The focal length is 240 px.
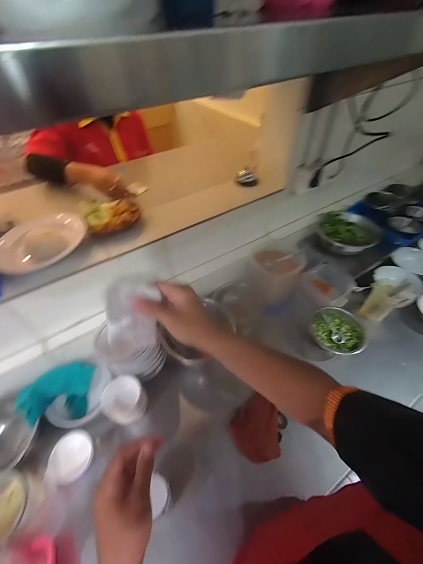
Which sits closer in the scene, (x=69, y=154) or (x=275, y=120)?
(x=275, y=120)

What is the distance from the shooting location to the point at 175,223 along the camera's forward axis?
0.972m

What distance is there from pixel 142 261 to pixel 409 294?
84.3 centimetres

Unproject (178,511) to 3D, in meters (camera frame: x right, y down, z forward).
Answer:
(-0.072, 0.507, 0.533)

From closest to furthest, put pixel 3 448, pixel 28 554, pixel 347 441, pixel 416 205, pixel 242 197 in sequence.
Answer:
1. pixel 347 441
2. pixel 28 554
3. pixel 3 448
4. pixel 242 197
5. pixel 416 205

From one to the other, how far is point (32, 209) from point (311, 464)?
3.675 feet

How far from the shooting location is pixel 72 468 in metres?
0.577

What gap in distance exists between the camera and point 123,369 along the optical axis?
2.106 ft

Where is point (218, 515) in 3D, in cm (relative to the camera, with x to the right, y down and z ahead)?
(1.6, 51.6, 53.2)

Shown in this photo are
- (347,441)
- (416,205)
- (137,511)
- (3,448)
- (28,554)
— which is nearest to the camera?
(137,511)

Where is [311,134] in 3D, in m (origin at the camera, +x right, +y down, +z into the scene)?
(0.295, -0.435, 0.712)

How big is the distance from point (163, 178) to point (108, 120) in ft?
0.996

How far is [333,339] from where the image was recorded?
29.63 inches

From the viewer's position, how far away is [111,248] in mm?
661

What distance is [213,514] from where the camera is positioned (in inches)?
20.99

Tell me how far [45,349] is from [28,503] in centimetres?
32.3

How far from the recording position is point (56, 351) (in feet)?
2.200

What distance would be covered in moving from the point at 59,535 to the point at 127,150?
1.288 metres

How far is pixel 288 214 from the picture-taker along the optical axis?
884 mm

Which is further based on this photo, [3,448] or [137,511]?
[3,448]

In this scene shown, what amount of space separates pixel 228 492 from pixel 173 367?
380 mm

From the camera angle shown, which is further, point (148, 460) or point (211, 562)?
point (211, 562)

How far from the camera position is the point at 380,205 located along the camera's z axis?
1025 millimetres
